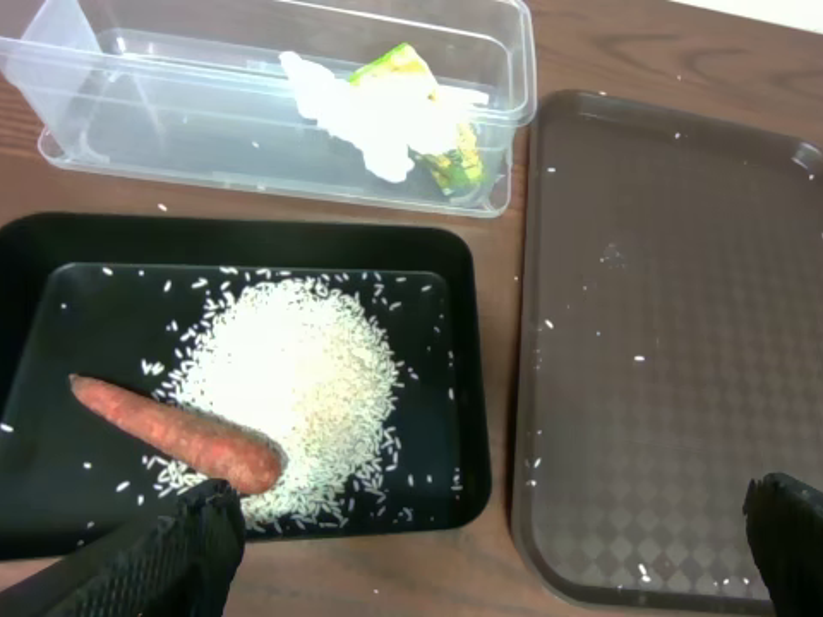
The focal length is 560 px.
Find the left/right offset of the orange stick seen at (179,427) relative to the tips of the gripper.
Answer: The left/right gap between the gripper fingers and the orange stick seen at (179,427) measures 16.5 centimetres to the left.
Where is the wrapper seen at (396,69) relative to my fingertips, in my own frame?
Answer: Seen from the gripper's frame, the fingertips reach the wrapper seen at (396,69) by moving 7.1 centimetres to the left, 5.0 centimetres up and 38.2 centimetres forward.
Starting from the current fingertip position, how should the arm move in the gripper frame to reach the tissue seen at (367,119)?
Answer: For the jaws to reach the tissue seen at (367,119), they need to travel 7.6 centimetres to the left, 2.6 centimetres up and 28.8 centimetres forward.
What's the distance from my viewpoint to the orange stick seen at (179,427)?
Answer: In this image, the depth of the orange stick seen at (179,427) is roughly 29.2 centimetres.
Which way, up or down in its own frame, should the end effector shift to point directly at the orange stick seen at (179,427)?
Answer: In the tool frame, pointing straight at the orange stick seen at (179,427) requires the gripper to move down.
